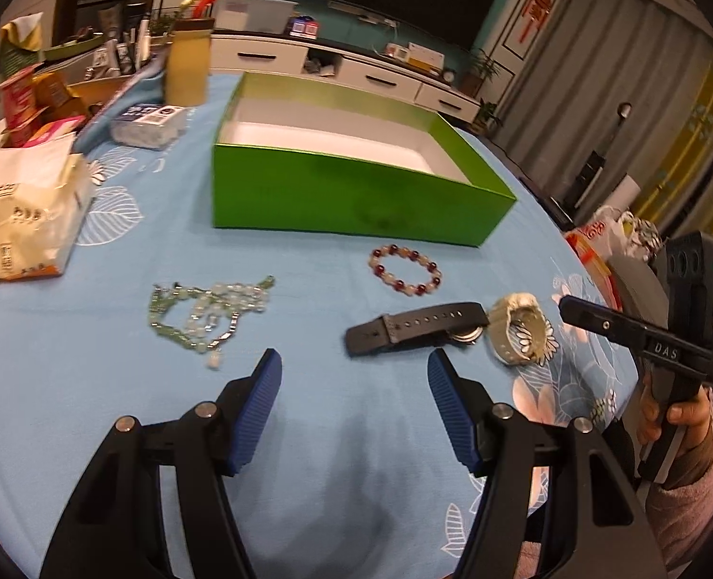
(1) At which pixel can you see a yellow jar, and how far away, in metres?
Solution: (189, 69), 0.267 m
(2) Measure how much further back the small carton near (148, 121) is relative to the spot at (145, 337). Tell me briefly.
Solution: Something like 0.074 m.
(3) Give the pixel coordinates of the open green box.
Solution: (353, 199)
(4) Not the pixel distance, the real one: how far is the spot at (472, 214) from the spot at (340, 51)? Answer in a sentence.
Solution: My estimate is 1.807 m.
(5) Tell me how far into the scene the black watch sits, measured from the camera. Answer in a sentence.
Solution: The black watch sits about 0.181 m away.
